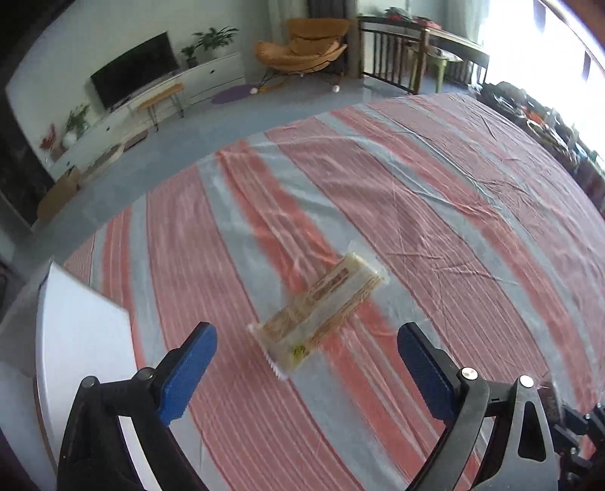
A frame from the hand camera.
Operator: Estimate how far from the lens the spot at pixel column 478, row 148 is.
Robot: 24.9 cm
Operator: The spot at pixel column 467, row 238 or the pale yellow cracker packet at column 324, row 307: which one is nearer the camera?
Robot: the pale yellow cracker packet at column 324, row 307
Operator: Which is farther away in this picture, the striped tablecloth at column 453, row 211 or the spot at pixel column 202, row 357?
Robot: the striped tablecloth at column 453, row 211
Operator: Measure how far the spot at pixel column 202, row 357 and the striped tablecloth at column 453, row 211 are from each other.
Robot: 23.2 cm
